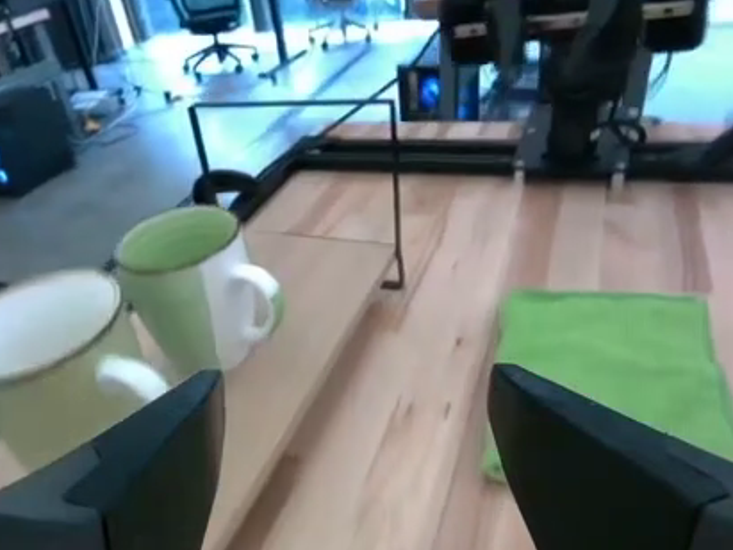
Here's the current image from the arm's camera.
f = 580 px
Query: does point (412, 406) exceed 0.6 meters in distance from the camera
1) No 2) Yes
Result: 1
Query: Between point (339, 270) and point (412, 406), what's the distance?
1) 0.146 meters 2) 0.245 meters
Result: 1
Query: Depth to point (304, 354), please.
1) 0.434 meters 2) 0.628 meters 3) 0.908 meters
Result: 1
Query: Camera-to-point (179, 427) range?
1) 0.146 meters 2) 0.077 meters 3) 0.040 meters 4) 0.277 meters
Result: 2
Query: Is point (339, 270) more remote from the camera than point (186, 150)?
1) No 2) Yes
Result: 1
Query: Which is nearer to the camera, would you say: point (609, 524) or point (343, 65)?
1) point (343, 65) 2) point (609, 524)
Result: 2
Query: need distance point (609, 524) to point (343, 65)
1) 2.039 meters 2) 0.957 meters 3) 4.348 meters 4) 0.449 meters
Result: 3
